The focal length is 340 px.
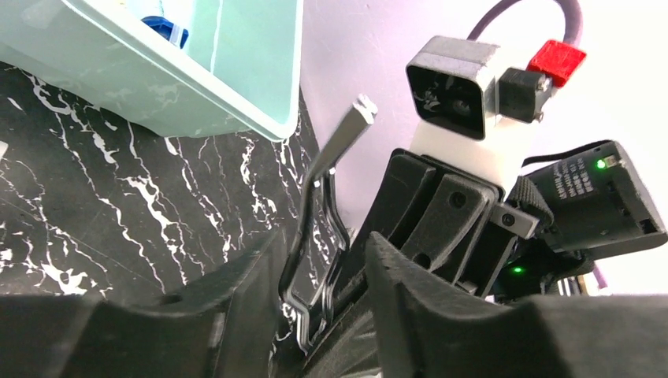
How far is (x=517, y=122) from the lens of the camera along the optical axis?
0.158 m

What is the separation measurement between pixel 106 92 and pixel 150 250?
15.2cm

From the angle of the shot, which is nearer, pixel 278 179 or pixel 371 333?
pixel 371 333

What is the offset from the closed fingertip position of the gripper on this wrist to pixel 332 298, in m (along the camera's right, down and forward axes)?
(0.004, 0.032, 0.008)

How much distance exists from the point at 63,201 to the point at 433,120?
280mm

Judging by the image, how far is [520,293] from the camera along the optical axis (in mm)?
250

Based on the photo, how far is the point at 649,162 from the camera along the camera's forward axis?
554 mm

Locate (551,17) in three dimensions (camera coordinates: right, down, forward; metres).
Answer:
(0.343, -0.267, 0.514)

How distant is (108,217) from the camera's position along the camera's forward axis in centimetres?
29.4

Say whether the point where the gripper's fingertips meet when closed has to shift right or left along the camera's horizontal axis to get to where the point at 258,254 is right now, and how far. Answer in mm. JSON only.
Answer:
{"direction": "left", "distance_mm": 19}

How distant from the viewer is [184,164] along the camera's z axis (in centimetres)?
37.8

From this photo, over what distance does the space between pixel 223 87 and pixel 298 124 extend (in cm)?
40.2

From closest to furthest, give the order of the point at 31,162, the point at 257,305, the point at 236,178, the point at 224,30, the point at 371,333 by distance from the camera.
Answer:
1. the point at 257,305
2. the point at 371,333
3. the point at 31,162
4. the point at 224,30
5. the point at 236,178

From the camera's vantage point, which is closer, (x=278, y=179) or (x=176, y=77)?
(x=176, y=77)

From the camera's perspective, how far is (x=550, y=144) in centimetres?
59.0

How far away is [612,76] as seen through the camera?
521 mm

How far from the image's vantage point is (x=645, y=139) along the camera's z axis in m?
0.542

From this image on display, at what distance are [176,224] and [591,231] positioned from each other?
1.160ft

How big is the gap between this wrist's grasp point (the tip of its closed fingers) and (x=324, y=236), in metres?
0.535

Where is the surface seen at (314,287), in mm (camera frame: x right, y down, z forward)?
(-24, 174, 623)

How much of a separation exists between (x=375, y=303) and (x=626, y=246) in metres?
0.197

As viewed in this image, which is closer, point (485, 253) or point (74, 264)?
point (485, 253)

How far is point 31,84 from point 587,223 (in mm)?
389

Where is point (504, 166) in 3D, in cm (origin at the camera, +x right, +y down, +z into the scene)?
(8.5, -1.2, 16.3)

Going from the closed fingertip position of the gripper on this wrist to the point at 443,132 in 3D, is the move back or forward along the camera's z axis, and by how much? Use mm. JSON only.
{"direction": "forward", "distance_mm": 28}

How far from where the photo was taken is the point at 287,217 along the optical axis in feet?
1.831

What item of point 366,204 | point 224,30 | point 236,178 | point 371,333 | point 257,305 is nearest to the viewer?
point 257,305
